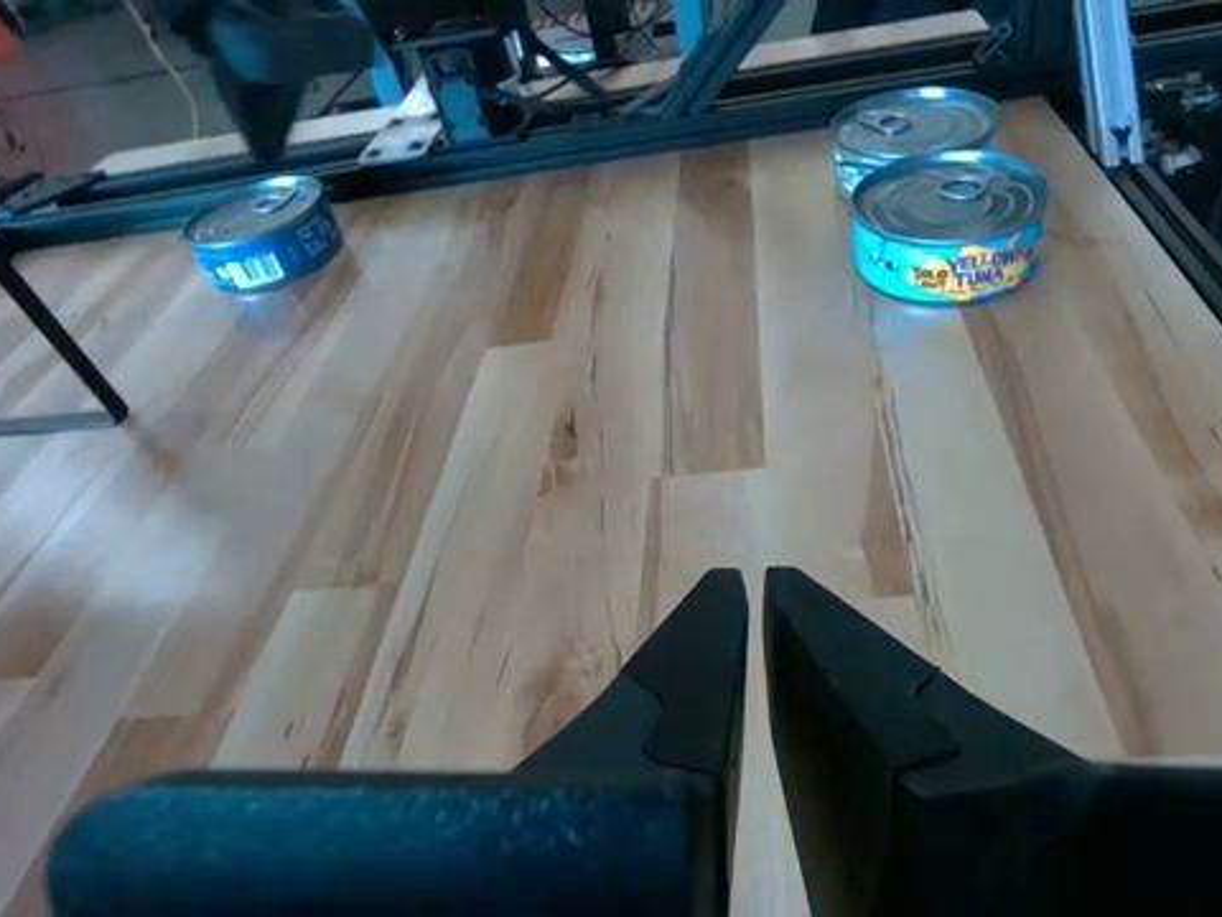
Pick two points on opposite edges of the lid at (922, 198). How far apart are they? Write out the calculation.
True size ~ 8.2 cm
Edge pixels: (854, 203), (1044, 190)
Size in pixels = sqrt((1044 - 854)**2 + (203 - 190)**2) = 190 px
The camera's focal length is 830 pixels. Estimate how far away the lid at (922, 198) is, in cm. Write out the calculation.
Depth = focal length * true size / size in pixels = 830 * 8.2 / 190 = 35.8 cm
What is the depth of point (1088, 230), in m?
0.385
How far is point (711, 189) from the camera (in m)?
0.486
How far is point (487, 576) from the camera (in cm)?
29.1
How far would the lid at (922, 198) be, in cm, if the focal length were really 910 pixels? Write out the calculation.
Depth = focal length * true size / size in pixels = 910 * 8.2 / 190 = 39.3 cm
